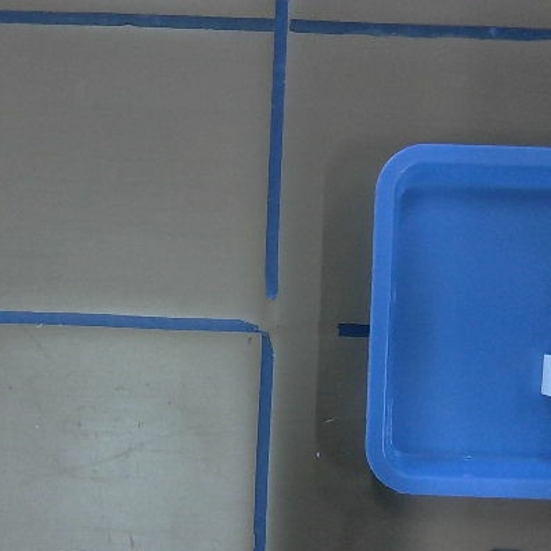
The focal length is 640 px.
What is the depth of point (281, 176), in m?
0.497
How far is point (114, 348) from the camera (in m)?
0.514
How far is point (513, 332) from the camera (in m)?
0.510
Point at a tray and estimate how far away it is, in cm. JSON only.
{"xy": [463, 274], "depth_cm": 50.4}
